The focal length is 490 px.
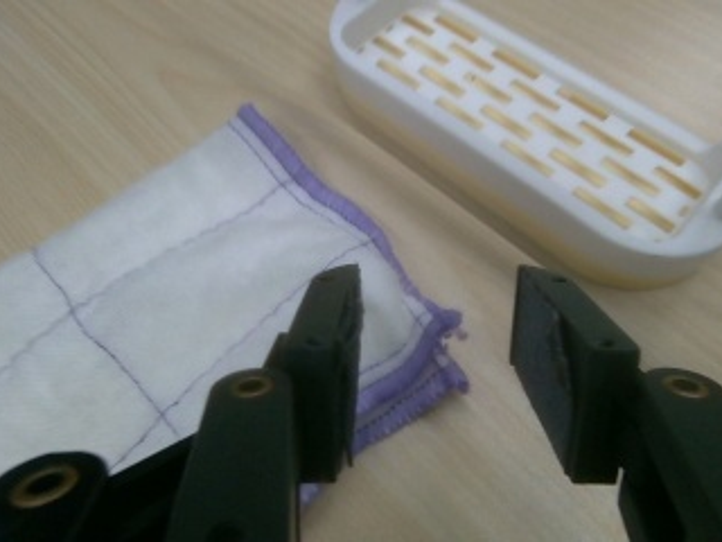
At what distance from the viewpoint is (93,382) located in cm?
16.7

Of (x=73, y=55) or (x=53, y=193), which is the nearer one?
(x=53, y=193)

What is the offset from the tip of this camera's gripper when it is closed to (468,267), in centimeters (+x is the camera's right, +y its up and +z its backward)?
(2.2, 0.8, -6.0)

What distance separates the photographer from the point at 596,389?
0.070 metres

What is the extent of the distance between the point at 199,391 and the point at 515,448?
10.1 cm

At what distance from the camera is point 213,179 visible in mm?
198

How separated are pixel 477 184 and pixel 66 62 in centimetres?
19.9

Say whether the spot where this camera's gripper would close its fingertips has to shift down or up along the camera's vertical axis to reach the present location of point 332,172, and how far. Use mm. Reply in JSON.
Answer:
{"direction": "up", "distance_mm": 45}

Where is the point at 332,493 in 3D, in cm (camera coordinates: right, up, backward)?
(-0.8, -6.5, -14.5)

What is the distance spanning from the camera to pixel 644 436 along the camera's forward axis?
0.208 feet

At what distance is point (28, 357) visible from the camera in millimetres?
173

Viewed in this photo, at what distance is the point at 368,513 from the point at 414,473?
0.68 inches

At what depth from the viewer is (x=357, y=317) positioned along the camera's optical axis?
96mm

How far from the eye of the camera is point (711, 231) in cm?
14.0

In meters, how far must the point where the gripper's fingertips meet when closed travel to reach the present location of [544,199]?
0.067

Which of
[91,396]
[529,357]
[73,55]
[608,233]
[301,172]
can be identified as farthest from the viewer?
[73,55]

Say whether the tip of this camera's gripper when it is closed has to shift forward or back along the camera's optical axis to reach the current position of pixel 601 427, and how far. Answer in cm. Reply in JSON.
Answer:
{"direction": "back", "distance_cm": 4.0}

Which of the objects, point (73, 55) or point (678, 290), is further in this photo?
point (73, 55)

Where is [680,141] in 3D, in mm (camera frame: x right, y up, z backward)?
(115, 47, -169)

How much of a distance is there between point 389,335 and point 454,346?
25mm

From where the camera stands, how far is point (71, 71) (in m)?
0.232

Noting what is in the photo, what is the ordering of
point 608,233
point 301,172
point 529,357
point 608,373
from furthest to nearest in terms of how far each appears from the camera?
point 301,172 → point 608,233 → point 529,357 → point 608,373

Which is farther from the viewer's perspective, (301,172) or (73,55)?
(73,55)

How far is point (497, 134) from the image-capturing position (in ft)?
0.590

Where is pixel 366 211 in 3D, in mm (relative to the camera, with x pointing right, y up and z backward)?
(2, 23, -185)

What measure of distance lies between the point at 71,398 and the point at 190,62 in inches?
5.97

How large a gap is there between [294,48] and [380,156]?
2.94 inches
